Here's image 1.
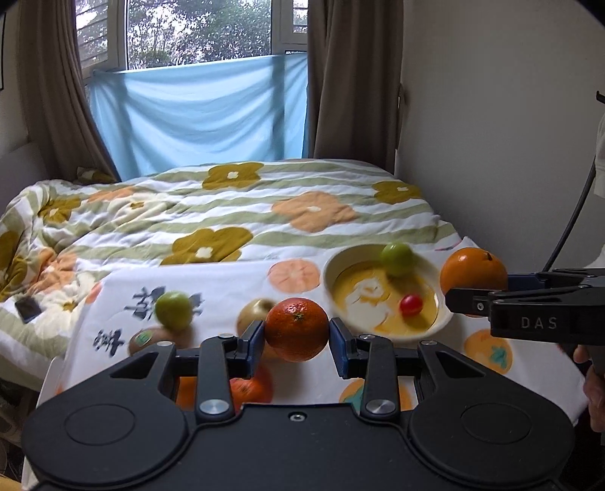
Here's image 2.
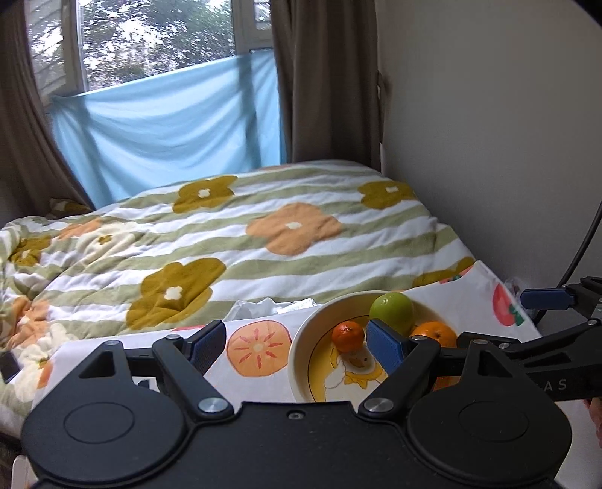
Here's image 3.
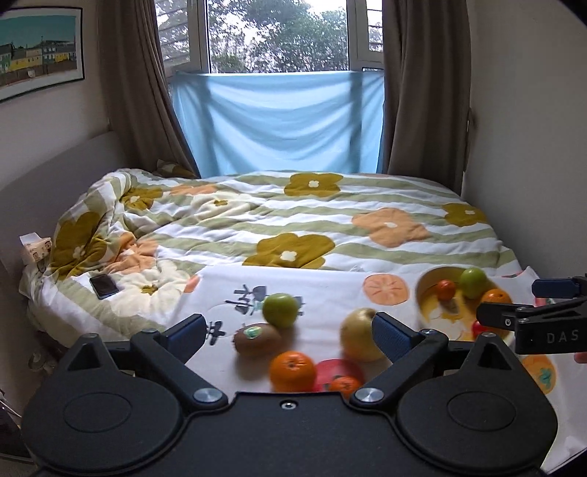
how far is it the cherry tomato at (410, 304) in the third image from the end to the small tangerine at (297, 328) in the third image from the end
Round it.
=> 27 centimetres
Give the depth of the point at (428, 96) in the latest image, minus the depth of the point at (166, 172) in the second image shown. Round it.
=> -22 centimetres
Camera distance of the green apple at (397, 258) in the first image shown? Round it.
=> 40 centimetres
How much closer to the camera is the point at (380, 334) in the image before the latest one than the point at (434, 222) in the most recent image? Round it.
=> 84 centimetres
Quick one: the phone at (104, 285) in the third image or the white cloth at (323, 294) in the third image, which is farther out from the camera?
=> The phone
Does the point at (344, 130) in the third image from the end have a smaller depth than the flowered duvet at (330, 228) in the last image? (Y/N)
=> N
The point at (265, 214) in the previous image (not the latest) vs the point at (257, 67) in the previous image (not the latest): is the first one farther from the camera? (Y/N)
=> N
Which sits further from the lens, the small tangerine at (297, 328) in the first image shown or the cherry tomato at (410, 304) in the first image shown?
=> The cherry tomato
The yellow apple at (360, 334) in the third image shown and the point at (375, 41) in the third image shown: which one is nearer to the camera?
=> The yellow apple at (360, 334) in the third image shown
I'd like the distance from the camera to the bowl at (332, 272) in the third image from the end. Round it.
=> 41 centimetres
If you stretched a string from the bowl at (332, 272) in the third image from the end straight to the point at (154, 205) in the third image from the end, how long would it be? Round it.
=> 87 centimetres
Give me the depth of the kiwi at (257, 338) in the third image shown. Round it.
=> 34 centimetres
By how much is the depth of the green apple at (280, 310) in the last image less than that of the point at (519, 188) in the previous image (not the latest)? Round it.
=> 24 centimetres
